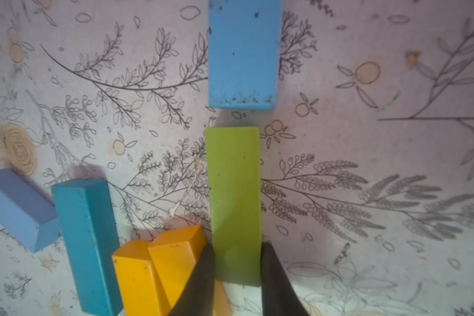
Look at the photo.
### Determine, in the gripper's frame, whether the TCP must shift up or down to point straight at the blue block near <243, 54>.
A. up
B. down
A. up

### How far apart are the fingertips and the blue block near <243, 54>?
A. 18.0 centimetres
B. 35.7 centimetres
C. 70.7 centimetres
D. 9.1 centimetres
D. 9.1 centimetres

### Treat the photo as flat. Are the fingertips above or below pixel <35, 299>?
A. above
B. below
A. above

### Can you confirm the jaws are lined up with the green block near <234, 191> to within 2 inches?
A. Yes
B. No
A. Yes

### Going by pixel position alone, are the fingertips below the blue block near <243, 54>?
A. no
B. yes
B. yes

